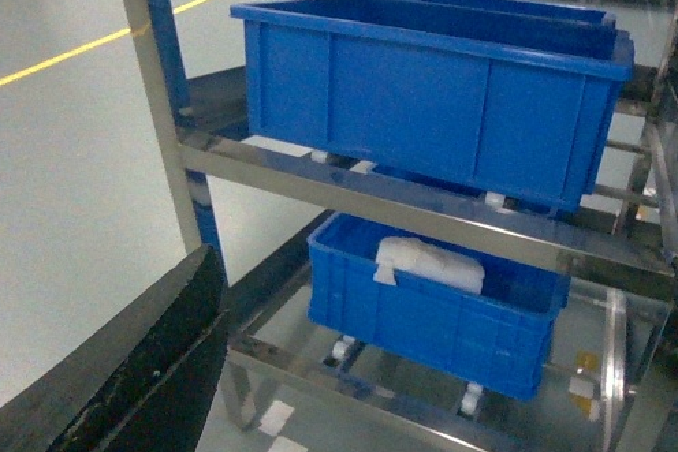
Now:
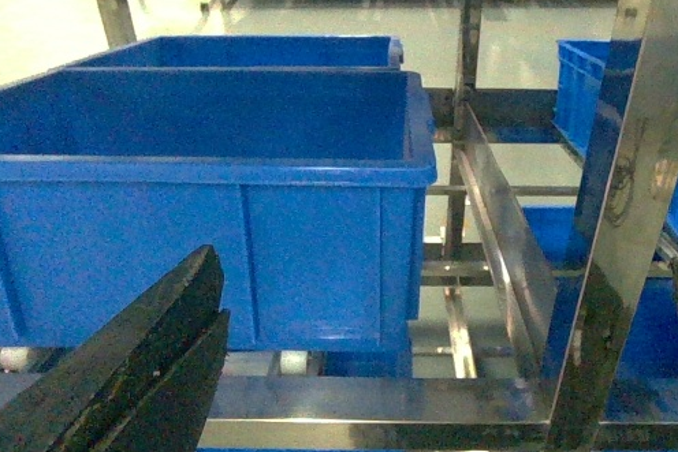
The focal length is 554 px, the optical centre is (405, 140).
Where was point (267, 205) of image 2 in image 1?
[503, 76]
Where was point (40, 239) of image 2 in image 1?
[355, 78]
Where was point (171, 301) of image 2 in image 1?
on the gripper
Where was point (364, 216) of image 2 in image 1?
[570, 95]
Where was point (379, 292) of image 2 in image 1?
[568, 156]
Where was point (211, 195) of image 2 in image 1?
[469, 64]
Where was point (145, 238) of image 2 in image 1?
[419, 88]
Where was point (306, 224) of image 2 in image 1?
[528, 95]
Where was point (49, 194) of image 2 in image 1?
[369, 49]
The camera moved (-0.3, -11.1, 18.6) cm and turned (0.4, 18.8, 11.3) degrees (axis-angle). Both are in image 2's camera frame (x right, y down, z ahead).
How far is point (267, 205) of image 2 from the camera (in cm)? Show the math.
In image 1: (503, 76)
Lens distortion: small
Without the rotation = (503, 76) rotated by (-0.4, -18.8, -11.3) degrees = (307, 80)
Parallax in y = 80 - 205 = -125 px
Pixels from centre = 80 - 140 = -60 px
Depth = (focal length * move down - pixels from centre * move ahead) / parallax = (554 * (-11.1) - (-60) * 18.6) / (-125) = (-6149.4 - (-1116)) / (-125) = -5033.4 / (-125) = 40.3 cm
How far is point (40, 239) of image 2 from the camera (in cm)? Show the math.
In image 1: (355, 78)
Lens distortion: small
Without the rotation = (355, 78) rotated by (-0.4, -18.8, -11.3) degrees = (148, 107)
Parallax in y = 107 - 239 = -132 px
Pixels from centre = 107 - 140 = -33 px
Depth = (focal length * move down - pixels from centre * move ahead) / parallax = (554 * (-11.1) - (-33) * 18.6) / (-132) = (-6149.4 - (-613.8)) / (-132) = -5535.6 / (-132) = 41.9 cm
